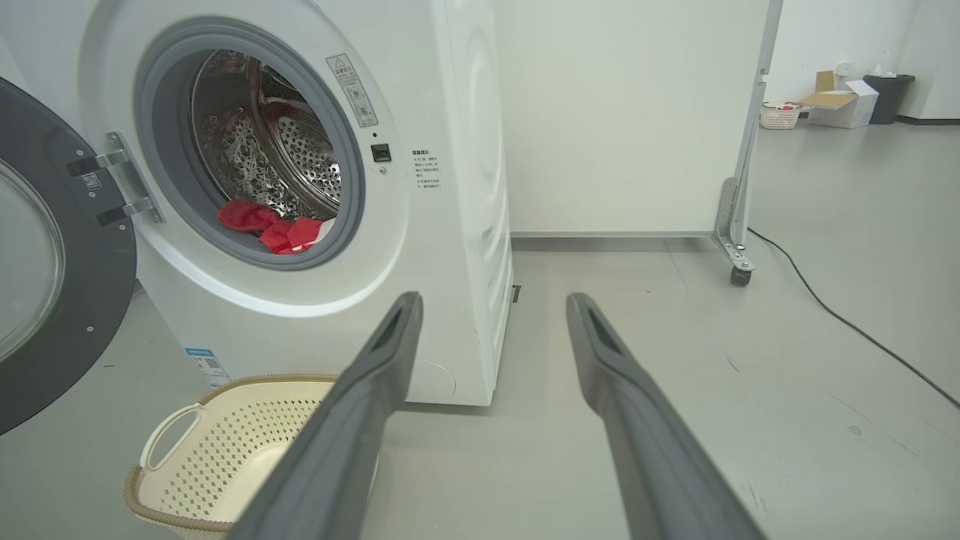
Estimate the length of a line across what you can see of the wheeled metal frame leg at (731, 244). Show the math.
True size: about 28.3 cm
Edges: (722, 188), (739, 285)
Size in the image = sqrt((739 - 722)^2 + (285 - 188)^2) = 98 px
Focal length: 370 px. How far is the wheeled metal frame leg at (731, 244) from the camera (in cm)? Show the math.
Distance = focal length * true size / size in the image = 370 * 28.3 / 98 = 106.8 cm
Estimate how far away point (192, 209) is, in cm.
57.4
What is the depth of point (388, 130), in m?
0.456
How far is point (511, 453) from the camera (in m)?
0.641
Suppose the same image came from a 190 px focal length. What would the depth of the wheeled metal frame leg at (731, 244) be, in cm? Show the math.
Distance = focal length * true size / size in the image = 190 * 28.3 / 98 = 54.9 cm
